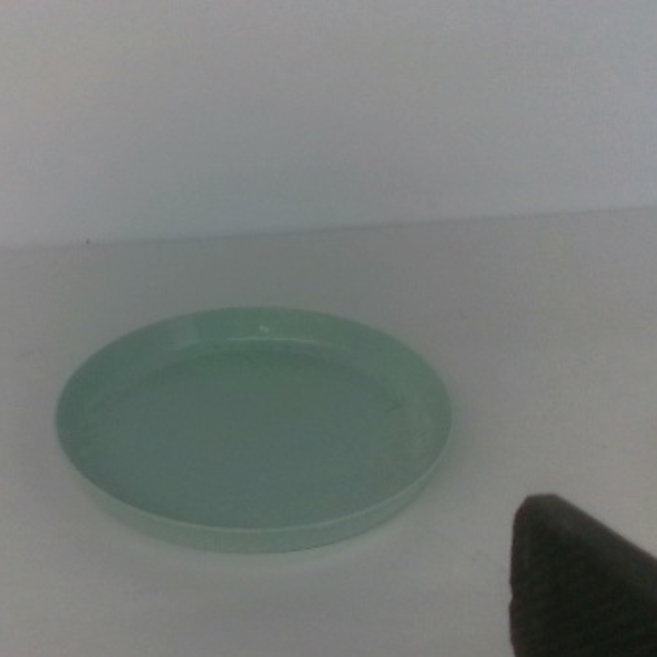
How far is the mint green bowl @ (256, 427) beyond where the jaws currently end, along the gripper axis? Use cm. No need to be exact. 28 centimeters
